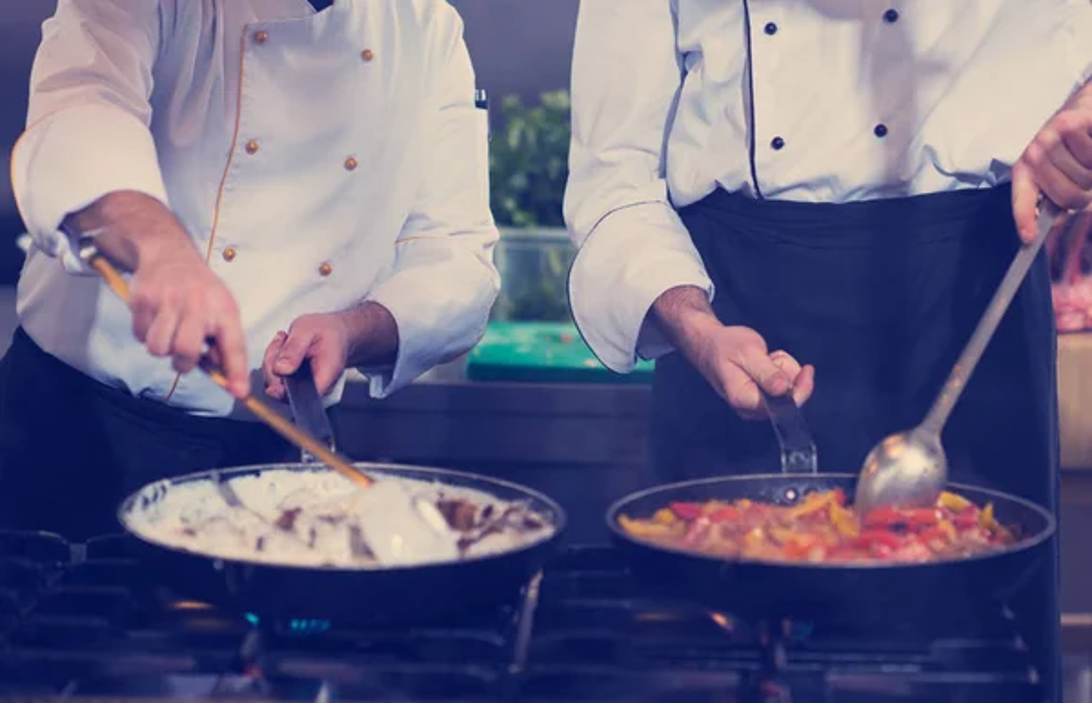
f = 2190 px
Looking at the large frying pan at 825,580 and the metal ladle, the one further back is the metal ladle.
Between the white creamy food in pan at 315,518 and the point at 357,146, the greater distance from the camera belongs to the point at 357,146.
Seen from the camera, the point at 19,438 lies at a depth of 2.03 metres.
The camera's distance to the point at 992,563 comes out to 1.44 metres.
